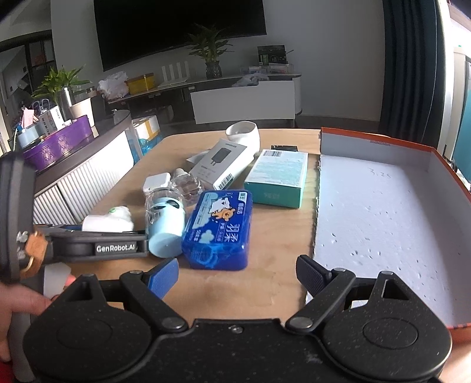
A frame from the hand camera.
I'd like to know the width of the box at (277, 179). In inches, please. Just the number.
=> 3
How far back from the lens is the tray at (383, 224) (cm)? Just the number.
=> 21
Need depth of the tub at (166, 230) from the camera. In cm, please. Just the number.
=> 19
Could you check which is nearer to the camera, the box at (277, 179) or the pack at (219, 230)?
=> pack
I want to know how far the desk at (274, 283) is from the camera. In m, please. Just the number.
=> 0.18
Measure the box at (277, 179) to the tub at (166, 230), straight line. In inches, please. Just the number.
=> 5
